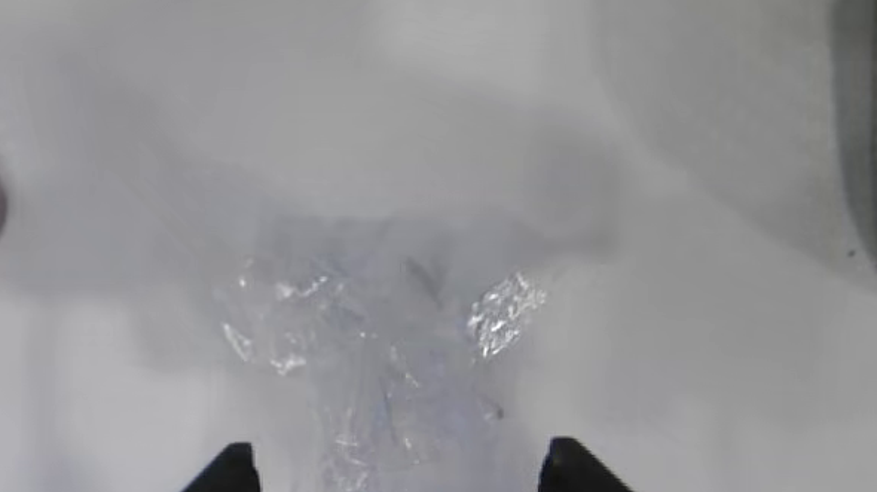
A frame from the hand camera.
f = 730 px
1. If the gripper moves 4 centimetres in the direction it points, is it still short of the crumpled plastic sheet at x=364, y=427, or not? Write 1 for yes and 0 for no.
1
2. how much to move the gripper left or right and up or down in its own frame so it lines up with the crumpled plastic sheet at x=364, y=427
0.8 centimetres to the left, 3.5 centimetres down
